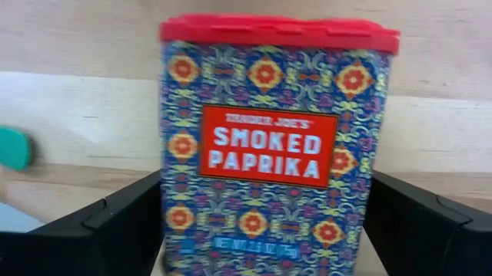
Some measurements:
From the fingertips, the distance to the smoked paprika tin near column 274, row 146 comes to 43mm.
